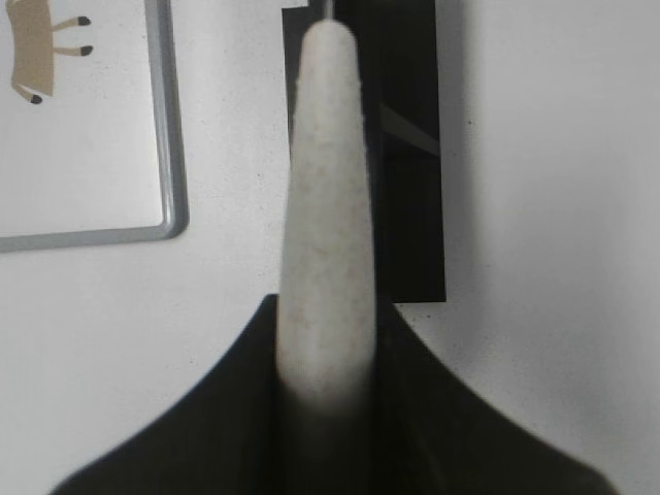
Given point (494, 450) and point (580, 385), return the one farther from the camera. Point (580, 385).
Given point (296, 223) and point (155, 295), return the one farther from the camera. Point (155, 295).
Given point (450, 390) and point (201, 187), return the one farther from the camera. Point (201, 187).
